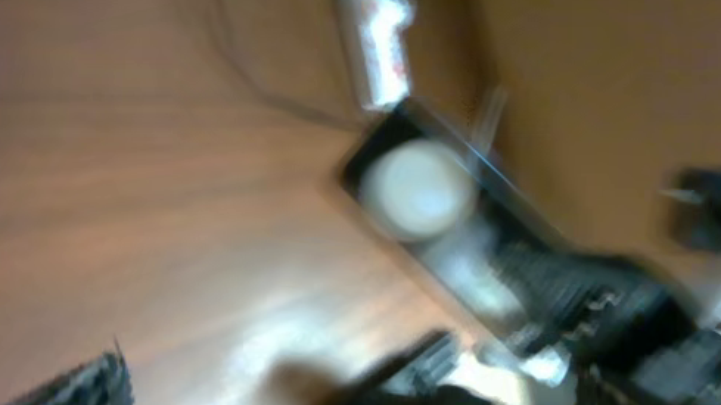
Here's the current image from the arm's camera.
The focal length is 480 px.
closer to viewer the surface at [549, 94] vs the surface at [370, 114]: the surface at [370, 114]
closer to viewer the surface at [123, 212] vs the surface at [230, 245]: the surface at [123, 212]
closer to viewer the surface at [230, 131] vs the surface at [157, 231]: the surface at [157, 231]
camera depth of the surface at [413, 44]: 745mm
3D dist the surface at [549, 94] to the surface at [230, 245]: 653mm
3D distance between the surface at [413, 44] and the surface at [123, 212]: 514mm
